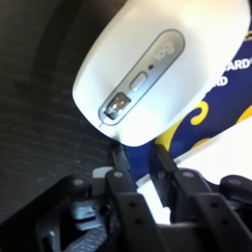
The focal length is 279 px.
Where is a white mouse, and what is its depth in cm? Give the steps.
Position in the image: (158, 68)
Edges: (112, 19), (208, 91)
Apparent size = √((208 - 112)² + (91 - 19)²) = 120 px
Real size ≈ 5.7 cm
Distance = focal length × real size / apparent size = 279 × 5.7 / 120 = 13.3 cm
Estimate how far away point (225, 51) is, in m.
0.127
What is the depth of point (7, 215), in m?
0.198
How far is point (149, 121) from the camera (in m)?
0.144
